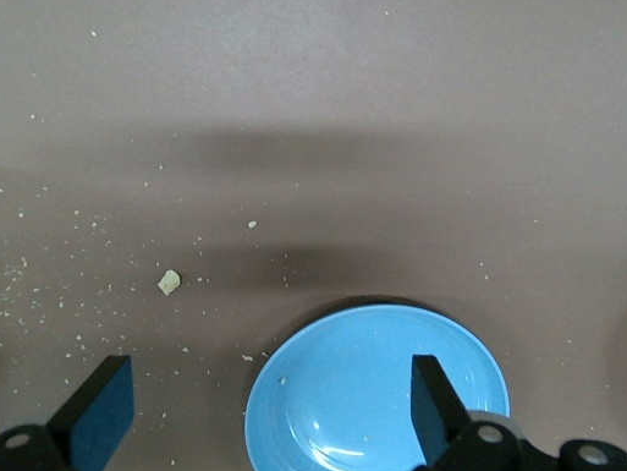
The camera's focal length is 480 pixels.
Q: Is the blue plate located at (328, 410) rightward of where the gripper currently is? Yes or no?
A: Yes.
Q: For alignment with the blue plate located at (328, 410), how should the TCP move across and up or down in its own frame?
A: Move 2.9 centimetres to the right and 13.0 centimetres down.
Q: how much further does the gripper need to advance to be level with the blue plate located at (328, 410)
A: 19.3 centimetres or so.
